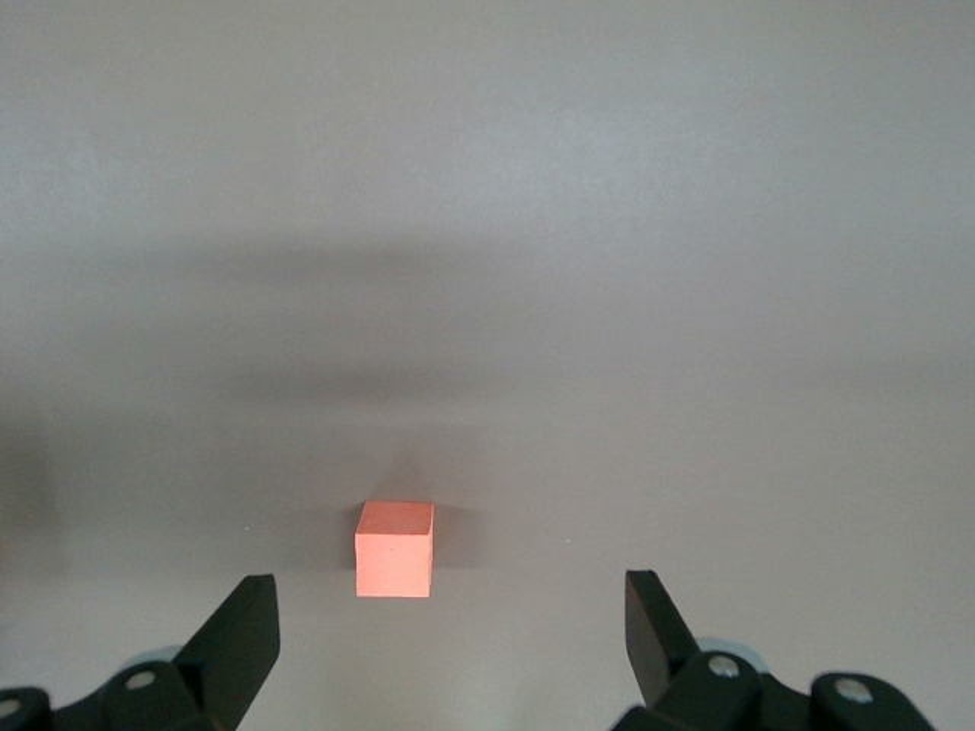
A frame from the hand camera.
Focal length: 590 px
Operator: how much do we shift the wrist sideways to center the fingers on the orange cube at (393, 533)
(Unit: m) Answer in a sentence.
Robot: To line the gripper up with the orange cube at (393, 533), it needs to move 0.067 m to the left.
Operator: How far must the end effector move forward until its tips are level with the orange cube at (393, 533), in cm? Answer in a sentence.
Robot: In the gripper's forward direction, the gap from the tips to the orange cube at (393, 533) measures 31.5 cm.
